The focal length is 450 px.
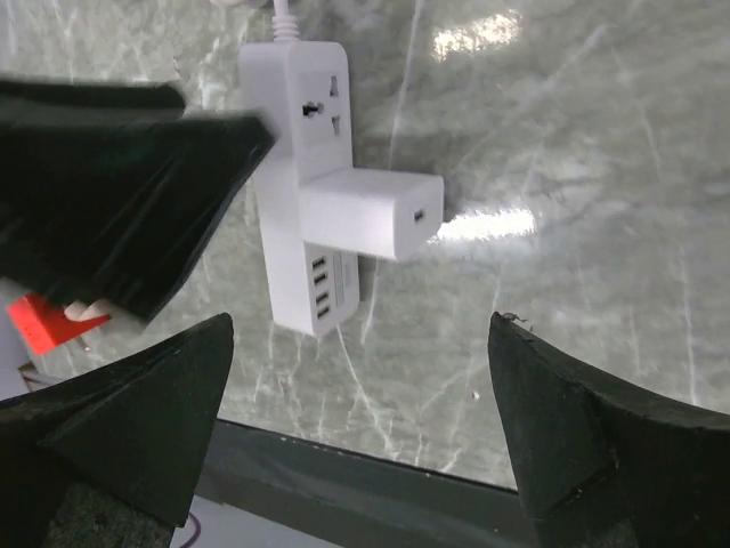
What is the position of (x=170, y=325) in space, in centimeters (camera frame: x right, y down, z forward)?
(-19.5, 5.2, 43.0)

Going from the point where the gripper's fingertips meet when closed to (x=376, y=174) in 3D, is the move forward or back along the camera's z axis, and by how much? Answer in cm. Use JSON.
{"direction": "forward", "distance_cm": 8.9}

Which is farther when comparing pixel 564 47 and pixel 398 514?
pixel 398 514

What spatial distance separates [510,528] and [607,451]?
0.286m

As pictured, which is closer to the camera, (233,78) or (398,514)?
(233,78)

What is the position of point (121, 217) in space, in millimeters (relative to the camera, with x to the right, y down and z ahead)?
(-79, -17, 140)

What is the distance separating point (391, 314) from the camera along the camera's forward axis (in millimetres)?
292

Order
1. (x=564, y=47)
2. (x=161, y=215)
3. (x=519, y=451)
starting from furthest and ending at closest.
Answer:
(x=564, y=47) > (x=161, y=215) > (x=519, y=451)

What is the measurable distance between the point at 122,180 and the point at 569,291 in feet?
0.670

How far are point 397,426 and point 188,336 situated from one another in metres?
0.239

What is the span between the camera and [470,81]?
21.4 cm

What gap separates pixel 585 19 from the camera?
18.3cm

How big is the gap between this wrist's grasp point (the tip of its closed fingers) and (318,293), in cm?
11.1

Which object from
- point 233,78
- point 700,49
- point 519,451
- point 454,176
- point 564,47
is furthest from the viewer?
point 233,78

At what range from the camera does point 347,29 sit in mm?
233

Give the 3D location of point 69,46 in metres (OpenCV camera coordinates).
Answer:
(-0.237, -0.176, 0.345)

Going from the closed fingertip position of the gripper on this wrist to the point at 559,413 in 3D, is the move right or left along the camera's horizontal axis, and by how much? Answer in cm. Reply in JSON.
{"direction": "right", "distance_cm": 4.3}

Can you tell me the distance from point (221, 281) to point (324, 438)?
0.157 metres

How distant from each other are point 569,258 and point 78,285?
8.16 inches

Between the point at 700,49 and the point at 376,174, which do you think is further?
the point at 376,174

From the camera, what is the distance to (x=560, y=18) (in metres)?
0.187

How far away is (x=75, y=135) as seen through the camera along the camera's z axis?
5.00 inches

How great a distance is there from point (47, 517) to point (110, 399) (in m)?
0.020

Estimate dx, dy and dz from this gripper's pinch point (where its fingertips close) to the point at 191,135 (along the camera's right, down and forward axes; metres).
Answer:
(-0.056, -0.064, 0.000)

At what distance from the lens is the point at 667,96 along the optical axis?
0.180 metres

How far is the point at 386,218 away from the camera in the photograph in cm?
19.9

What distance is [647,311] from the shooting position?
8.45 inches
